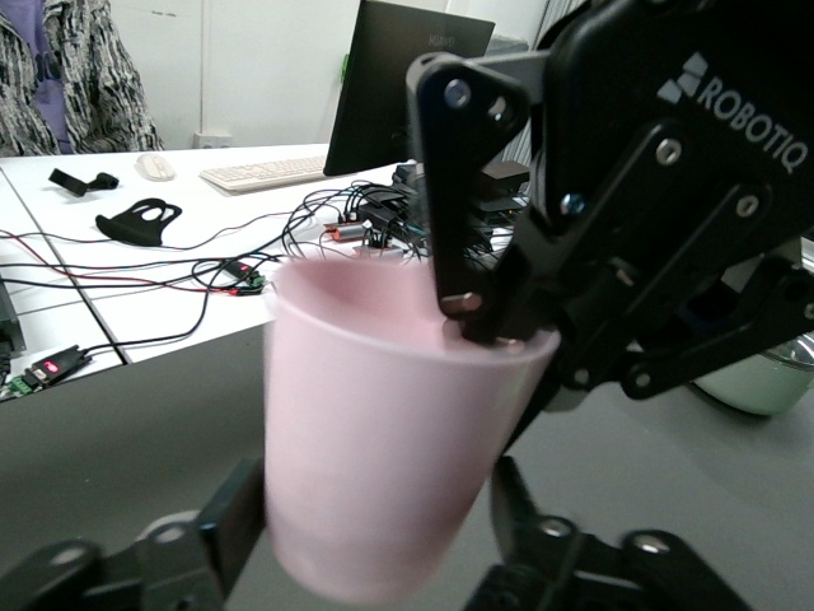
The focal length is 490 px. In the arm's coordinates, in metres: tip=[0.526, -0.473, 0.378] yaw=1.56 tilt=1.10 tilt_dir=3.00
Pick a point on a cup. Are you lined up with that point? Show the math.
Cup: at (394, 413)
Spot straight below the gripper: (380, 497)
Error right in the picture ≈ -0.010 m, after correcting for the viewing angle (in raw pixels, the point is right of the landing spot)
Error up in the picture ≈ -0.025 m, after correcting for the viewing angle (in raw pixels, the point is above the landing spot)
Picture right, in the arm's axes = (cos(yaw), sin(yaw)) = (cos(1.56), sin(1.56)) = (0.011, 1.000)
Picture up, in the arm's axes = (-sin(yaw), cos(yaw)) = (-1.000, 0.011)
Move = error right × picture right + error up × picture up = -0.010 × (0.011, 1.000) + (-0.025) × (-1.000, 0.011) = (0.025, -0.010) m
Goal = tip + move = (0.526, -0.473) + (0.025, -0.010) = (0.551, -0.483) m
Length of the move = √(0.025² + (-0.010)²) = 0.027 m
Lined up (within 0.02 m)? 0.027 ≥ 0.02, so no
